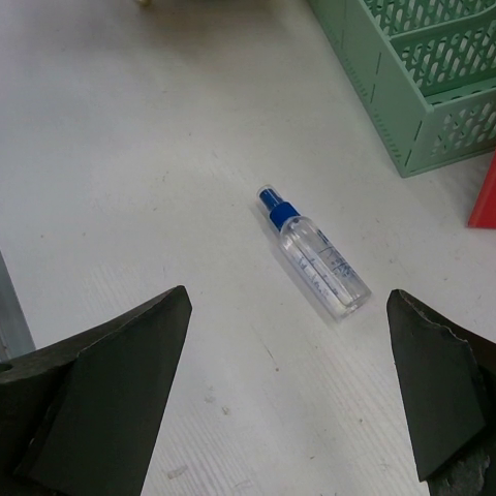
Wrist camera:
Looking at the picture, what's the actual width of the small spray bottle?
about 3.7 cm
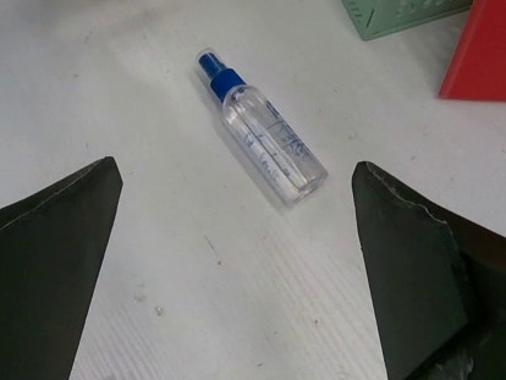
Looking at the picture, what's the actual width of the bottle?
about 3.6 cm
